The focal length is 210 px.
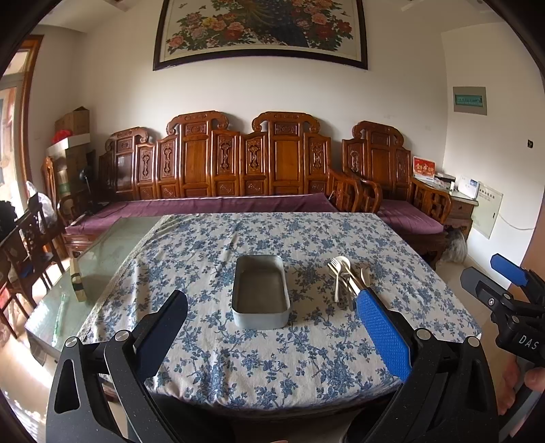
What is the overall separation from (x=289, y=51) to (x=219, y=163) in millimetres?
1085

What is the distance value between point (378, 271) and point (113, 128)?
2.228 metres

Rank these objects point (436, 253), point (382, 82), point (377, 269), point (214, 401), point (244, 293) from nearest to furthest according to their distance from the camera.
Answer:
point (214, 401)
point (244, 293)
point (377, 269)
point (436, 253)
point (382, 82)

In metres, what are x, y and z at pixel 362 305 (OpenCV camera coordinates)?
(0.051, 0.041, 0.104)

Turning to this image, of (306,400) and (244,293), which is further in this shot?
(244,293)

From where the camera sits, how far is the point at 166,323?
3.41 inches

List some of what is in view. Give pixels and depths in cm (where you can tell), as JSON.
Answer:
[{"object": "grey rectangular metal tin", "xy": [261, 292], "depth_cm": 51.3}, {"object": "table", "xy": [307, 375], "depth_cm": 31.2}, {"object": "small box", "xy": [77, 285]}]

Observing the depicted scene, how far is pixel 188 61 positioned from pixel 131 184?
1147mm

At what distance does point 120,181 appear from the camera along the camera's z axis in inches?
58.31

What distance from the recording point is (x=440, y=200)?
1204mm

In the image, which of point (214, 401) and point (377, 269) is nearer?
point (214, 401)

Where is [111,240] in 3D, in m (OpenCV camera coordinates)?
(-0.691, 0.036, 0.707)

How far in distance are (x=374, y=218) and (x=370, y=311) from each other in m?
0.969

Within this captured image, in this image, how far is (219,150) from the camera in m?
1.472

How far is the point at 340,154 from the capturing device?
156.8 cm

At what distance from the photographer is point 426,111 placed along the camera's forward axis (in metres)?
1.367

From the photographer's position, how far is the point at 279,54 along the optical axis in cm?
119.5

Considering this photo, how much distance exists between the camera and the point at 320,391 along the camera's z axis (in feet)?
0.916
